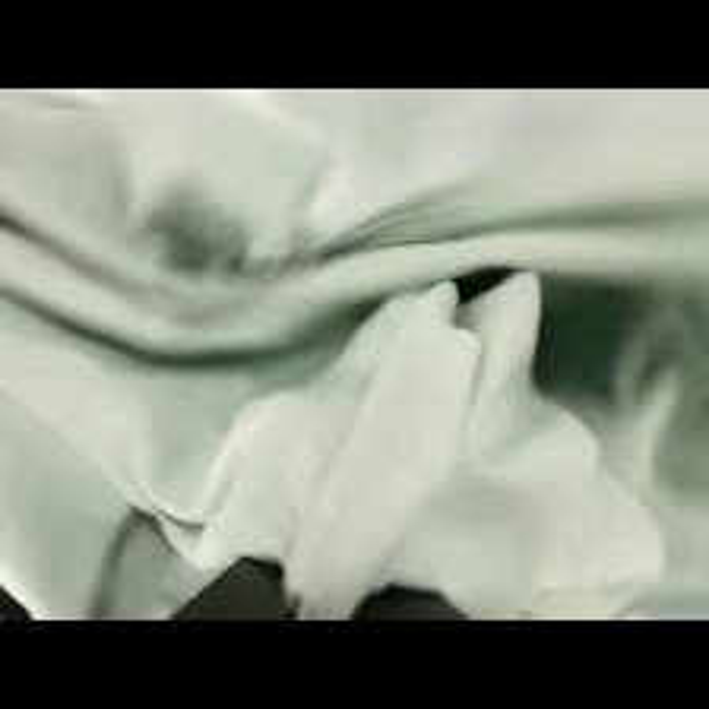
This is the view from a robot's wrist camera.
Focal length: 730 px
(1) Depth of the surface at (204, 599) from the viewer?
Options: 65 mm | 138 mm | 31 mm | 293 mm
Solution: 138 mm
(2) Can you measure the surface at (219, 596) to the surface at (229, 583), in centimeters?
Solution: 0.7 cm
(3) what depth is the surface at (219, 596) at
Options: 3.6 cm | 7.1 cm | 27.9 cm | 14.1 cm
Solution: 14.1 cm
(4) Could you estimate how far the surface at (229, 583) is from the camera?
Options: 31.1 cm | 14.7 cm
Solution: 14.7 cm
